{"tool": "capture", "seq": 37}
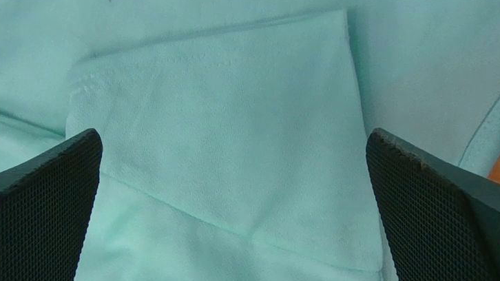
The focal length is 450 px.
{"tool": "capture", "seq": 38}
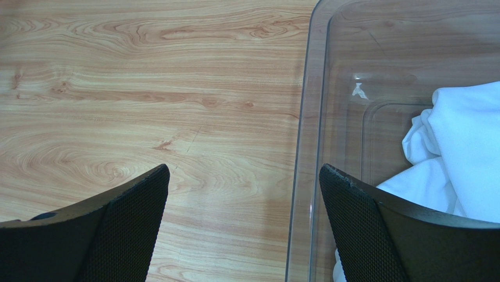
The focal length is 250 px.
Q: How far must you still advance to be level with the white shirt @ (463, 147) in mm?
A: Around 37 millimeters.
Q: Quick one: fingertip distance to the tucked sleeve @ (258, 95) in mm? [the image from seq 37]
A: Around 94 millimeters.
